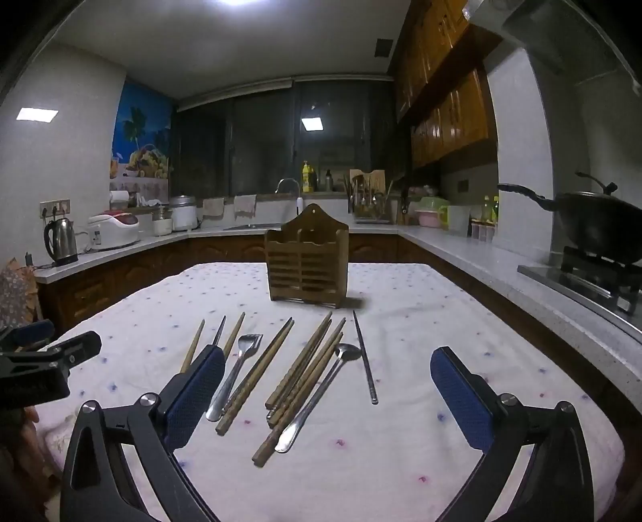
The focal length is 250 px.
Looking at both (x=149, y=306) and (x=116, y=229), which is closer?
(x=149, y=306)

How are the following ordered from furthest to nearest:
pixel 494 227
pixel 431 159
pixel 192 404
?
pixel 431 159 → pixel 494 227 → pixel 192 404

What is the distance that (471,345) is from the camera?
0.285m

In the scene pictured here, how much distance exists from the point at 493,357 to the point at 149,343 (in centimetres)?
47.7

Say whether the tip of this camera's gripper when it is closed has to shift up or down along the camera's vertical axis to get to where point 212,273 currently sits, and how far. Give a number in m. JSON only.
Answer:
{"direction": "up", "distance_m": 0.042}

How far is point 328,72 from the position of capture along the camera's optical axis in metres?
1.734

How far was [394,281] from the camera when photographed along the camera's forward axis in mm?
583

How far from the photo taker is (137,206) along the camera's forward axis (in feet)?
5.033

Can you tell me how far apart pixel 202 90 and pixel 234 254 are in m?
1.907

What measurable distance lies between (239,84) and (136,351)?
8.586 feet

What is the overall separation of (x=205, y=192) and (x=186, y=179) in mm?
301

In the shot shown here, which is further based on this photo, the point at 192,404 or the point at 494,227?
the point at 494,227

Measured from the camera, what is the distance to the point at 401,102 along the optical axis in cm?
160.0

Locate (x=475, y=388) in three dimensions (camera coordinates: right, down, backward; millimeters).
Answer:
(53, 40, -69)

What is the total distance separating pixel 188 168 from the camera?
6.914 feet

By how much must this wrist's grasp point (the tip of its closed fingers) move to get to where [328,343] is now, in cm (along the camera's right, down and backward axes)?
(0.1, 5.2, -18.5)

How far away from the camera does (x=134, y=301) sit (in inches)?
17.14

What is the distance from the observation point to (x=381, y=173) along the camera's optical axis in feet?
5.915

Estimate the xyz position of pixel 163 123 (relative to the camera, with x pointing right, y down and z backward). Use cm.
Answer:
(-166.6, -155.5, -174.6)

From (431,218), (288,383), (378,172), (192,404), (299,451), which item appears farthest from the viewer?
(378,172)

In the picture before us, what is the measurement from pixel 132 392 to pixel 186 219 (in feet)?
6.281

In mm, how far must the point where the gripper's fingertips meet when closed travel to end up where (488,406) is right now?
87

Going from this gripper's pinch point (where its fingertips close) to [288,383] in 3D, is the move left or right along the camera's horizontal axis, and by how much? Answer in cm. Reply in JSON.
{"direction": "left", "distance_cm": 4.1}

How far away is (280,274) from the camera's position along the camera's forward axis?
46.2cm

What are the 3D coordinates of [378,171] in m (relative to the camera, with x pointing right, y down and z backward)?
(0.411, -0.819, -1.802)

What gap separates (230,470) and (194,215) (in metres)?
2.111

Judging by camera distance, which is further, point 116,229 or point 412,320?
point 116,229
